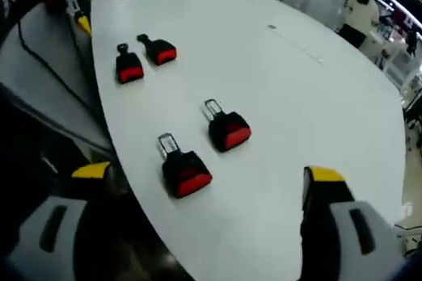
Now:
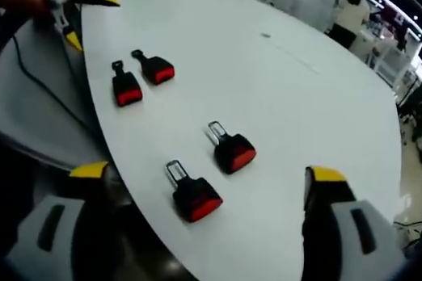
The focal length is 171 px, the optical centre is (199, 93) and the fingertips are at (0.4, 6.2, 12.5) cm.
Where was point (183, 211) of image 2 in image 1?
[171, 186]
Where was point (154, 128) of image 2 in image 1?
[152, 104]
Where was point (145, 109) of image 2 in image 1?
[146, 86]
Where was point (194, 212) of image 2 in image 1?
[182, 187]
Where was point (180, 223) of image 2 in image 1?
[168, 199]
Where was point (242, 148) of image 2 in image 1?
[236, 126]
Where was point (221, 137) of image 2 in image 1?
[216, 114]
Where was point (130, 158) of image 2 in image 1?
[125, 131]
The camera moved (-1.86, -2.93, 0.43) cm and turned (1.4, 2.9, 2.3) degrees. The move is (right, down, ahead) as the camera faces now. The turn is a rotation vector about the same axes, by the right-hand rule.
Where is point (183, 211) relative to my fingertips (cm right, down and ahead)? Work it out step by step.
Same point in image 1: (171, 186)
Lens distortion: too large to triangulate
Depth ~ 17.1 cm
Right of the camera ~ -1.9 cm
Down from the camera ~ 14.2 cm
From the fingertips = (right, down, depth) - fingertips = (-1.9, 14.2, 17.1) - (0.4, 6.2, 12.5) = (-2.3, 8.0, 4.6) cm
Between the fingers? no
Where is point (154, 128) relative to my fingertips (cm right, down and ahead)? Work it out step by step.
Same point in image 1: (152, 104)
Lens distortion: small
Corrected for the turn = (152, 104) rotated by (-1.4, -2.9, -2.3) degrees = (143, 110)
Shift in y = 110 - 128 = -18 px
Pixels from centre = 110 - 93 = 17 px
Depth = (focal length * move down - pixels from centre * move ahead) / shift = (171 * (-2.93) - 17 * 0.43) / (-18) = (-501.03 - 7.31) / (-18) = -508.34 / (-18) = 28.2 cm
Right of the camera ~ -7.6 cm
Down from the camera ~ 6.0 cm
From the fingertips = (right, down, depth) - fingertips = (-7.6, 6.0, 28.2) - (0.4, 6.2, 12.5) = (-8.0, -0.2, 15.7) cm
Between the fingers? no
